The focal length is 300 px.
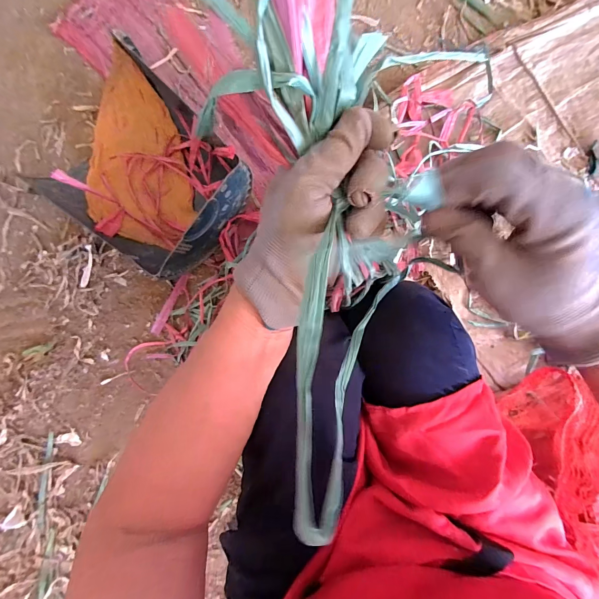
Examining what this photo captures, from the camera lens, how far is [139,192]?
0.693 meters

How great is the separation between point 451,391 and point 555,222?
0.573 ft

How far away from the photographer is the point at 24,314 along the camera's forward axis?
77.0cm

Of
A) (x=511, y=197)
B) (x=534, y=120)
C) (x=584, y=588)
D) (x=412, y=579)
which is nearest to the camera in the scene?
(x=511, y=197)

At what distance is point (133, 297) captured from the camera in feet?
2.352

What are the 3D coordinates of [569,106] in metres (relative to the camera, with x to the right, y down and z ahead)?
(0.584, -0.417, 0.653)

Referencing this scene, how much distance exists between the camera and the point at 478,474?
0.274 meters

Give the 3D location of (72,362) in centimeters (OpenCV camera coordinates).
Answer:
(-55.4, 15.3, 73.7)

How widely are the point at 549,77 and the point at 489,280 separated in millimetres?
807

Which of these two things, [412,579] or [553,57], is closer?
[412,579]

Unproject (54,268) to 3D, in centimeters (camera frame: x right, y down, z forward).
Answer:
(-60.2, -7.5, 74.1)

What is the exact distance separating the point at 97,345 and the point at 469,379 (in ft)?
2.589

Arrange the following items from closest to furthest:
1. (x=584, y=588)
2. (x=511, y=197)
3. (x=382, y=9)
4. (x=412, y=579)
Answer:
(x=511, y=197) → (x=412, y=579) → (x=584, y=588) → (x=382, y=9)

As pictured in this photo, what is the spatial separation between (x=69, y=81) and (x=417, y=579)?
3.716ft

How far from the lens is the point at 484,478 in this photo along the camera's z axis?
272 millimetres

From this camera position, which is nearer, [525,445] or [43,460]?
[525,445]

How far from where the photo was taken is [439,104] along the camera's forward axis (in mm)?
662

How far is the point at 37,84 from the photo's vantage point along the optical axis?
2.505 ft

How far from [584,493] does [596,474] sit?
0.037 meters

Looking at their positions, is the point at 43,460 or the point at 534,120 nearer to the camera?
the point at 534,120

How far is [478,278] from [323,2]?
176 millimetres

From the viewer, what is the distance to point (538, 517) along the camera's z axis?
298mm

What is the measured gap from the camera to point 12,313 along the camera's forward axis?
2.562ft
